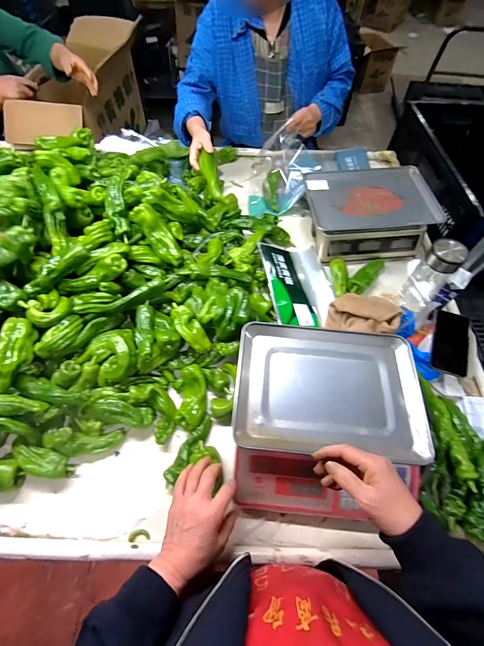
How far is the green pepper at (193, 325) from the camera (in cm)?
64.9
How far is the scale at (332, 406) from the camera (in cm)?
56.3
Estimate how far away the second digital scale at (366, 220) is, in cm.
85.2
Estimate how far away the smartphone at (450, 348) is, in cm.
64.2
